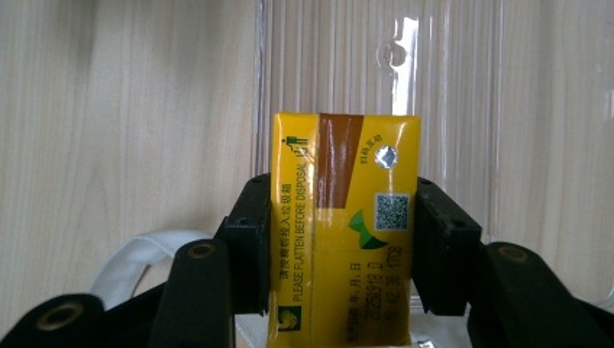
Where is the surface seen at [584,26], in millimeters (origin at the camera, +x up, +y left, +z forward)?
(101, -191, 215)

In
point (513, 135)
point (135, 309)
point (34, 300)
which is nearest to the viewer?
point (135, 309)

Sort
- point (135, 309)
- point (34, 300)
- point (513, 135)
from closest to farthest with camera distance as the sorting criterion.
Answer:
point (135, 309)
point (34, 300)
point (513, 135)

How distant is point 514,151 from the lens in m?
0.210

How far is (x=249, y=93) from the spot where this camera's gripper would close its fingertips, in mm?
107

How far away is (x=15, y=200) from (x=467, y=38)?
29.4 cm

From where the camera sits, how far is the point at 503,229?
0.685 ft

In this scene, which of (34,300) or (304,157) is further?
(34,300)

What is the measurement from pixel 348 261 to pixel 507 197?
0.179 meters

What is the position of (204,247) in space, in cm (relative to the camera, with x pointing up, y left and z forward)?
(-1.6, 2.2, 6.9)

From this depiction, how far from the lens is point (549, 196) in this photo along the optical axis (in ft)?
0.696

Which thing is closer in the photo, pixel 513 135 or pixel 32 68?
pixel 32 68

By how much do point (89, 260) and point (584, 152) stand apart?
327 mm

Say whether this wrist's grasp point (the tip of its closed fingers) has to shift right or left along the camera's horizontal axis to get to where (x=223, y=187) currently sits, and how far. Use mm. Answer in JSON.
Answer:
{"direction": "left", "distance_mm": 59}

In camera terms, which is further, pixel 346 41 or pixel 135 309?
pixel 346 41

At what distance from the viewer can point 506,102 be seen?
209 millimetres

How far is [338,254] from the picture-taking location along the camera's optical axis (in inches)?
3.12

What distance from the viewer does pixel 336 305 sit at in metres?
0.080

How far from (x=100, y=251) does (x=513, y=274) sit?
0.204m

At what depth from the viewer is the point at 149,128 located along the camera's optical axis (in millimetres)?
187

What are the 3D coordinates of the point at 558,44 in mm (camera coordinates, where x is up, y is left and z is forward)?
(88, -172, 213)

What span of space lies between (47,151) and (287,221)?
0.179 m

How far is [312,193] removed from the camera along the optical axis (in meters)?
0.079

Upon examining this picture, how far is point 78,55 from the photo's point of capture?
0.184 m

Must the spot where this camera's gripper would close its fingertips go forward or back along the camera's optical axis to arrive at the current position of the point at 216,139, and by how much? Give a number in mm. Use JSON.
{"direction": "forward", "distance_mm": 79}

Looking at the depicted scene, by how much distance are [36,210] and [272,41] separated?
0.171 m

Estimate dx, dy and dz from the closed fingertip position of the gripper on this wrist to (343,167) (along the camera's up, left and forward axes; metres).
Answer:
(0.008, 0.000, -0.034)
